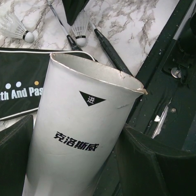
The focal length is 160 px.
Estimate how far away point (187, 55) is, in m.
0.396
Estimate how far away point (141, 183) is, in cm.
8.0
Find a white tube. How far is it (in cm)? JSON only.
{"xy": [84, 101], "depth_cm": 8.4}
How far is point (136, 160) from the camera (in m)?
0.087
